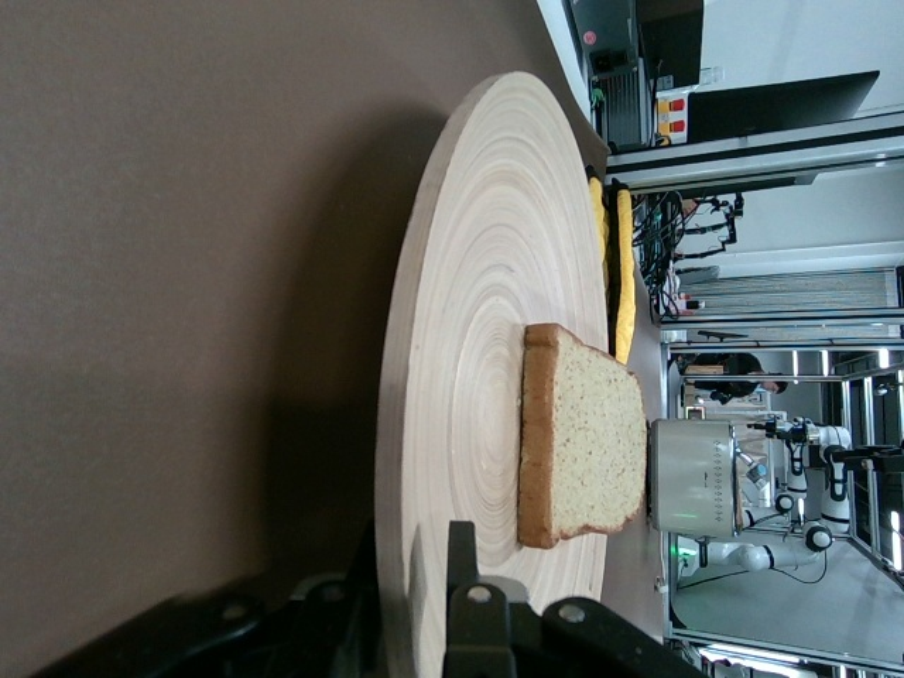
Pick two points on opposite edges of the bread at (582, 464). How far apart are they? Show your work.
Physical span ≈ 10.4 cm
Opposite edges: (580, 533), (587, 347)
Apparent span = √((587 - 580)² + (533 - 347)²) = 186 px
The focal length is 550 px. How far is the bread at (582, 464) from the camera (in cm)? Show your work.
Distance = focal length · physical span / apparent span = 550 · 10.4 / 186 = 30.8 cm
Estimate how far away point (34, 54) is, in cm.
9.2
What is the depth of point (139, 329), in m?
0.11
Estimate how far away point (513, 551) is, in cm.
26.7
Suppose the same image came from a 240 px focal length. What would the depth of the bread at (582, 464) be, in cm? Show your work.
Distance = focal length · physical span / apparent span = 240 · 10.4 / 186 = 13.4 cm
